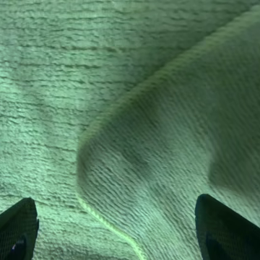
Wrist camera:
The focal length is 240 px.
Question: Where is the cloth @ (98, 94) left-right relative to the gripper fingers, and how far?
Answer: 0.006 meters left, approximately.

Question: I need the approach-axis distance from the fingertips to the cloth @ (98, 94).
Answer: About 0.036 meters along the axis.

Question: From the camera's perspective on the wrist, up or down to point at the cloth @ (98, 94)?
Answer: The gripper should go up.

